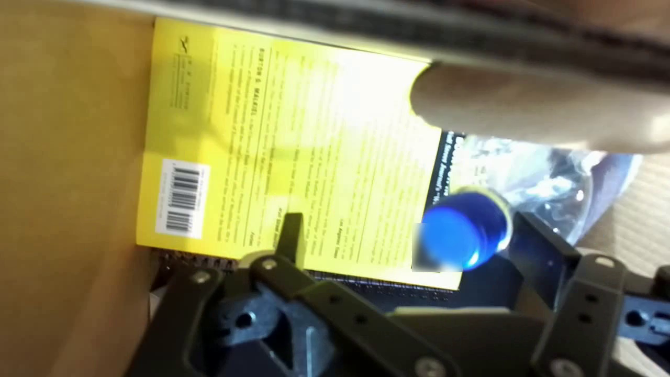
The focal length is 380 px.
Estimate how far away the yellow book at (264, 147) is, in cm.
23.1
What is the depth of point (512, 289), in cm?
32.6
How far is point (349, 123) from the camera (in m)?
0.233
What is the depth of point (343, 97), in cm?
22.8
